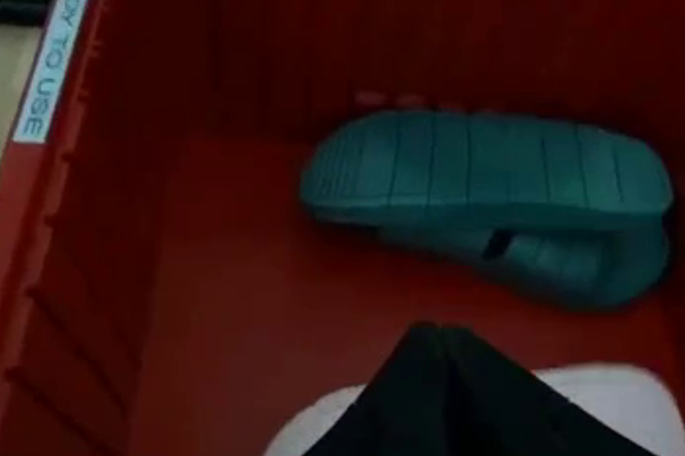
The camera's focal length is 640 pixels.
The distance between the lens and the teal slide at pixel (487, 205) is 420 mm.
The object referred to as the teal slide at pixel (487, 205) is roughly 251 mm long.
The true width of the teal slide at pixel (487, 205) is 112 mm.
